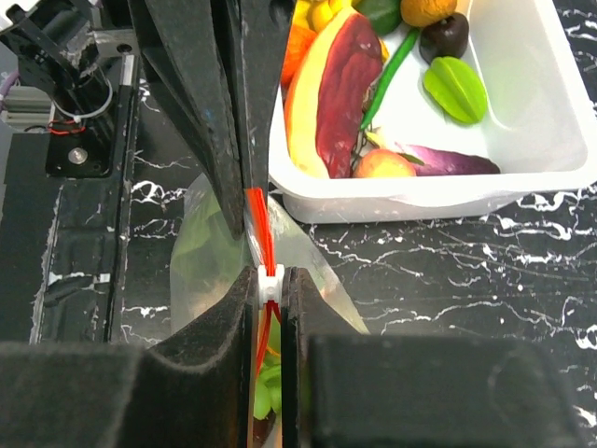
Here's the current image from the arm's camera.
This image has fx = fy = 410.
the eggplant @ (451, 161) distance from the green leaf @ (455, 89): 10.3 centimeters
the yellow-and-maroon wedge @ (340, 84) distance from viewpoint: 42.9 centimeters
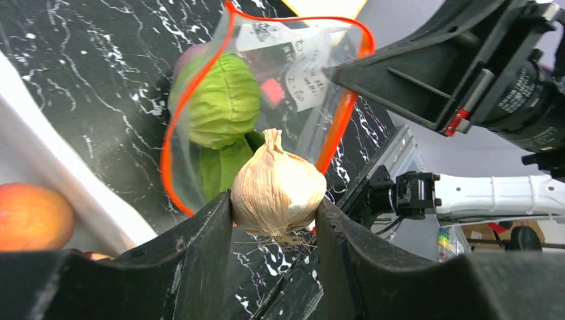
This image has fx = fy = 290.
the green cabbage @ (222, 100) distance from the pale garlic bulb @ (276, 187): 16.6 centimeters
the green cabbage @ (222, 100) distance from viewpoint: 26.5 centimeters
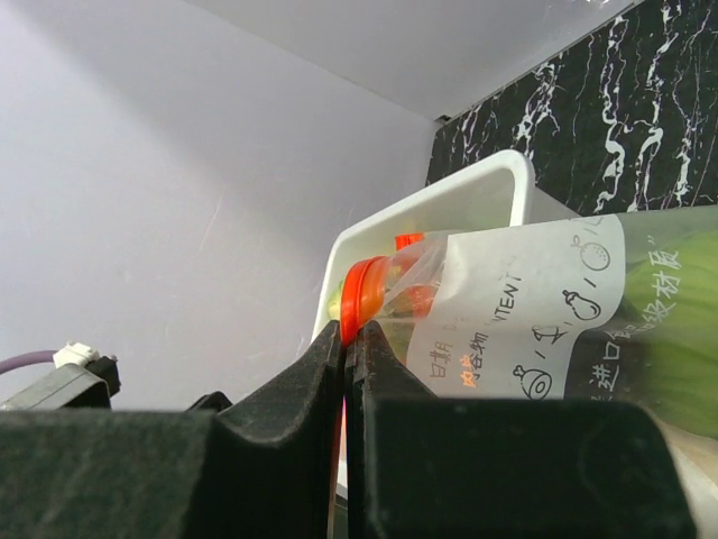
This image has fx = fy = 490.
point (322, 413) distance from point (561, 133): 57.7 centimeters
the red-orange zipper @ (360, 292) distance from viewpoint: 14.4 centimeters
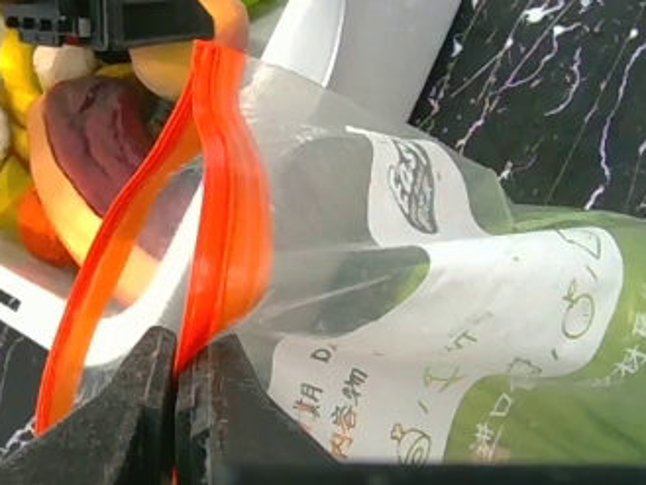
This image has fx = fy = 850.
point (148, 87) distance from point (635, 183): 28.5 centimeters
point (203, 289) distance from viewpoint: 12.0 centimeters
